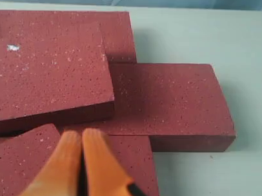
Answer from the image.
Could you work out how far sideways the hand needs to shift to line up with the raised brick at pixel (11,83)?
Roughly 85 mm left.
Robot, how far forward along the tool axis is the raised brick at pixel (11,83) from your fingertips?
255 mm more.
